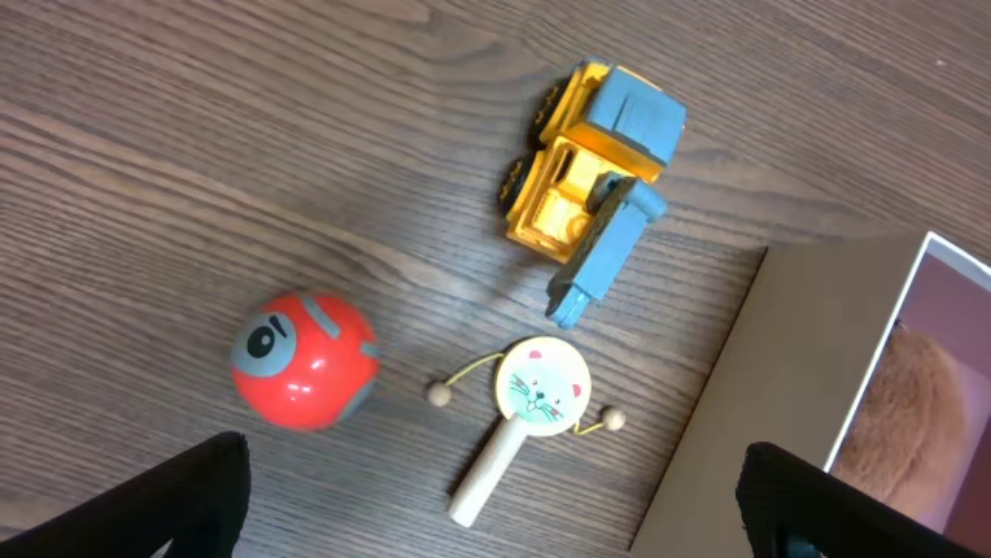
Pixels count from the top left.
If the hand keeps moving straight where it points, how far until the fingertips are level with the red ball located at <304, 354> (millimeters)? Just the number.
93
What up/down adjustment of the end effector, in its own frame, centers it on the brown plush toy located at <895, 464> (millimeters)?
122 down
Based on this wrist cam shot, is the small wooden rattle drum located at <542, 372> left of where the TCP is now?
no
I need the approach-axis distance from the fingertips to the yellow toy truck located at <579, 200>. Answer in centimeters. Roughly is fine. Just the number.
14
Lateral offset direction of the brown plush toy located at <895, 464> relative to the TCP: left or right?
right
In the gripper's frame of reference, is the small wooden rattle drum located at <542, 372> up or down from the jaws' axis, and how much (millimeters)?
86 down
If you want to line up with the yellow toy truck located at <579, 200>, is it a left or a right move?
right
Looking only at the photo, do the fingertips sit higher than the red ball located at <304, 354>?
no
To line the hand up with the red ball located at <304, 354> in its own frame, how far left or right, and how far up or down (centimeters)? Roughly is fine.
8 left; 4 down
